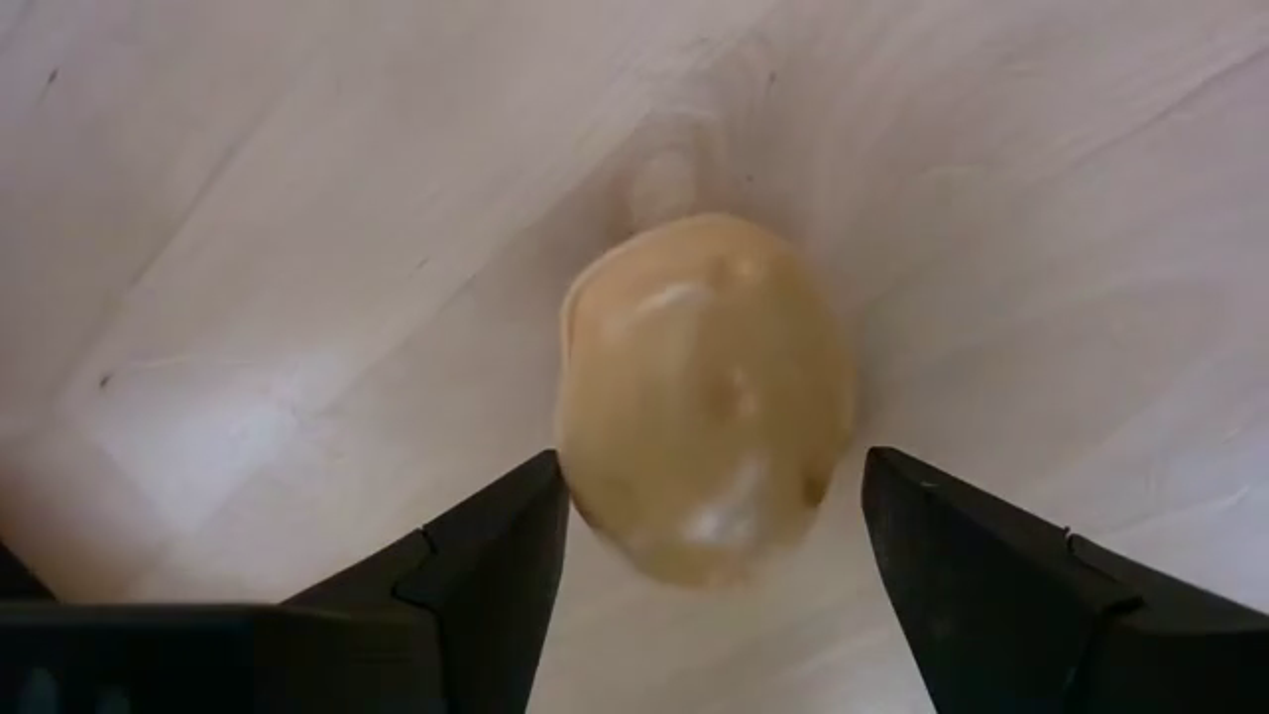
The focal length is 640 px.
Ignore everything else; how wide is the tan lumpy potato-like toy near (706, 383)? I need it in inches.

About 1.8 in.

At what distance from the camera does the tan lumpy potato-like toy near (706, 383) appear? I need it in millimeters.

About 91 mm.

